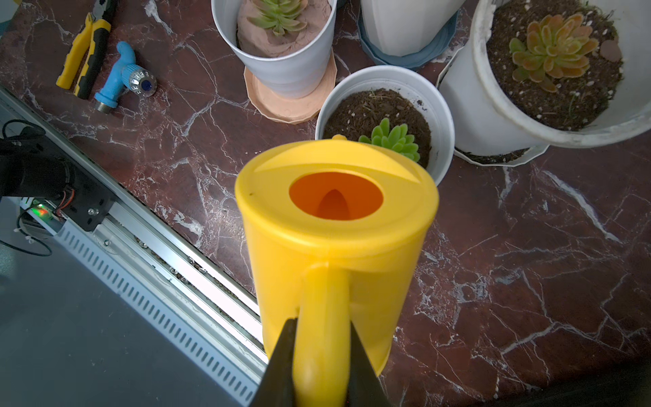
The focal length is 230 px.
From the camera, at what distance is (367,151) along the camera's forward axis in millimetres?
122

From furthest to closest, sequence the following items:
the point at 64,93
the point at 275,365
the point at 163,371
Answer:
the point at 64,93 > the point at 163,371 > the point at 275,365

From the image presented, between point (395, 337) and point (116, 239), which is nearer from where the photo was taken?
point (395, 337)

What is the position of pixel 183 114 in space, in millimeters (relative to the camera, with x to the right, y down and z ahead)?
(-219, -128, 368)

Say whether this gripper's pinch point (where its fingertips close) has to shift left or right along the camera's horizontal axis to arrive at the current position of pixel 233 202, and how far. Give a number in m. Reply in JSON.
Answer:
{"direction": "left", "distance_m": 0.136}

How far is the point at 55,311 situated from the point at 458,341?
63.5 centimetres

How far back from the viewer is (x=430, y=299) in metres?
0.324

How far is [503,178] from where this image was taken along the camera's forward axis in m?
0.317

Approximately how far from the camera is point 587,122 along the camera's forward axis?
0.717 feet

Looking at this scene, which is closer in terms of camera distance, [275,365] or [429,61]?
[275,365]

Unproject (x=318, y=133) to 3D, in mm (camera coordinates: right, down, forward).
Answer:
(-2, -60, 219)

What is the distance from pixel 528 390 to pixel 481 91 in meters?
0.374

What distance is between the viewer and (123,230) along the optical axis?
0.373 m

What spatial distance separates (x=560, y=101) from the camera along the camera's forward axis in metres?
0.220

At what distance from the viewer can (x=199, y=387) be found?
0.353 metres

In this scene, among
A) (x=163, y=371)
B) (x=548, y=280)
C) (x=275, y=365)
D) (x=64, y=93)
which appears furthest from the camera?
(x=64, y=93)

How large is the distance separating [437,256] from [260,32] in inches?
13.82

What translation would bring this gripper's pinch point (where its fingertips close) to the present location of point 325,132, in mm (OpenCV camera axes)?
(6, -119, 155)

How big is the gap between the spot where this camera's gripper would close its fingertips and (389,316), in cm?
3.2

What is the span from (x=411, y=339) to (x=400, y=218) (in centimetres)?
31.7

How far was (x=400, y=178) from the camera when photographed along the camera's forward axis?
109mm

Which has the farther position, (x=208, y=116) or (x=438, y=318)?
(x=208, y=116)

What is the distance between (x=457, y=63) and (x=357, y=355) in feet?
0.975

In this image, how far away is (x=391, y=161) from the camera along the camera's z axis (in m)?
0.116

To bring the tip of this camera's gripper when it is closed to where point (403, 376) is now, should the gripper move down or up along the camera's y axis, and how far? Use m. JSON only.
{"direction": "down", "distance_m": 0.185}

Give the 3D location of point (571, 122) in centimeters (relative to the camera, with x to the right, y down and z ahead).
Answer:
(24.2, -6.9, 22.0)

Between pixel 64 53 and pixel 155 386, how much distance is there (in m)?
0.540
